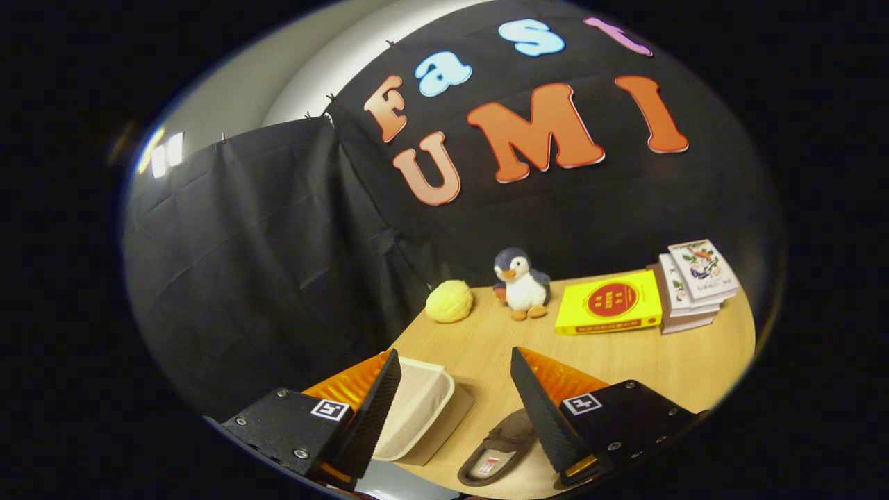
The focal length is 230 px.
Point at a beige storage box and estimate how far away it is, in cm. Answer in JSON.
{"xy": [430, 403], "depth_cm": 31.5}
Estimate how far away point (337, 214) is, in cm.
105.2
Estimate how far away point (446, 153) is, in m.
0.76
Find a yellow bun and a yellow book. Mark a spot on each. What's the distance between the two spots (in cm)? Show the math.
Yellow bun: pixel (449, 301), depth ≈ 73.2 cm
Yellow book: pixel (612, 304), depth ≈ 44.9 cm
Gap across the image ≈ 40.6 cm
Depth gap = 73.2 - 44.9 = 28.3 cm
Straight-line distance = sqrt(gap across the image^2 + depth gap^2) = sqrt(40.6^2 + 28.3^2) = 49.5 cm
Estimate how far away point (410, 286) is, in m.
1.27
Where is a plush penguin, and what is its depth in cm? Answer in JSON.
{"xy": [523, 289], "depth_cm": 62.7}
